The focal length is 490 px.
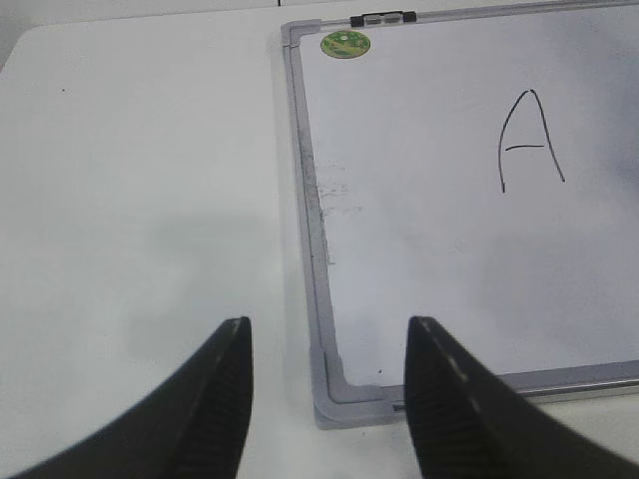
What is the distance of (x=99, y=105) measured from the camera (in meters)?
0.50

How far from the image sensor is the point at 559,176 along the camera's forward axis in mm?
413

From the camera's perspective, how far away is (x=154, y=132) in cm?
47.6

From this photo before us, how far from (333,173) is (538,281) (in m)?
0.18

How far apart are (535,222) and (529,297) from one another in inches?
2.76

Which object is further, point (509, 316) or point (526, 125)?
point (526, 125)

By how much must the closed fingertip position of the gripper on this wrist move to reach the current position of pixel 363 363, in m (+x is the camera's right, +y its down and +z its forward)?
(0.026, 0.059, 0.198)

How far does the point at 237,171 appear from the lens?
0.44 meters

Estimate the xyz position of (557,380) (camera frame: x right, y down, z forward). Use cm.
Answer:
(14.6, 9.7, 30.5)

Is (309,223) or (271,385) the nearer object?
(271,385)

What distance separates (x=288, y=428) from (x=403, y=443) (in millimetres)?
69

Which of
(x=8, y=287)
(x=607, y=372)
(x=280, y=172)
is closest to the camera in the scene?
(x=607, y=372)

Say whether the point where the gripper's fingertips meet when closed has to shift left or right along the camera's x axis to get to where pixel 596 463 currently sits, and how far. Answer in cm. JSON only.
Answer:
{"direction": "right", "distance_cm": 3.3}

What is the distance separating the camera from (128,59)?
1.820 feet

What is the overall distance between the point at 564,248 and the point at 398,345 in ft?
0.49

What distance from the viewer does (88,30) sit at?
59.6cm

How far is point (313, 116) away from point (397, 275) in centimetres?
19.4

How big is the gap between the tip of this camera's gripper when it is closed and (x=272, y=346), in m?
0.22

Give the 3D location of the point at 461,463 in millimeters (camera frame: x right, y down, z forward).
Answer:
(23, 38, 79)

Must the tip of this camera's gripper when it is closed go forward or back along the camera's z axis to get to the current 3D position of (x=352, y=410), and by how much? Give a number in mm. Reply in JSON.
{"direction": "forward", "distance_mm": 176}

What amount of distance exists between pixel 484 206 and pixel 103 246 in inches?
12.04

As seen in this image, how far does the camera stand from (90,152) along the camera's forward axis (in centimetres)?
46.1

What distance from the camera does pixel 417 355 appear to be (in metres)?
0.10

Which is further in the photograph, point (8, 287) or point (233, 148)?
point (233, 148)

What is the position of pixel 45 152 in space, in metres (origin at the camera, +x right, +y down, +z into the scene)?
(-0.256, -0.066, 0.463)

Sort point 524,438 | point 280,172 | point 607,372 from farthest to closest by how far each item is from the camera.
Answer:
point 280,172 → point 607,372 → point 524,438

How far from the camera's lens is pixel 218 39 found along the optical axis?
57.3 cm
